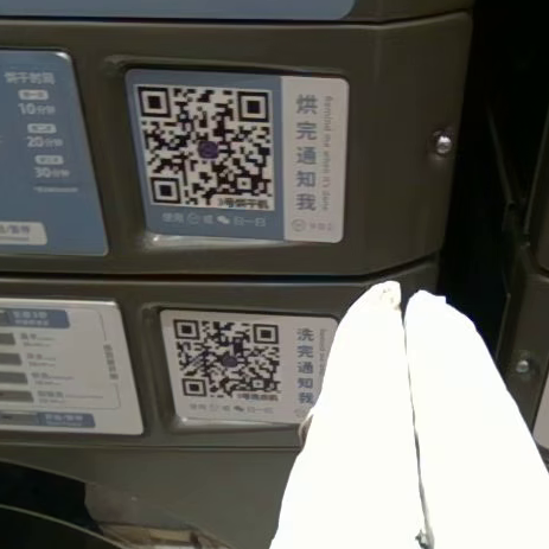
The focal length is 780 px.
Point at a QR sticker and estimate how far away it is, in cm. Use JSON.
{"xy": [206, 123], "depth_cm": 35.6}
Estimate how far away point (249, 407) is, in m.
0.48
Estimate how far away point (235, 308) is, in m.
0.42
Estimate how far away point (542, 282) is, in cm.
42.6
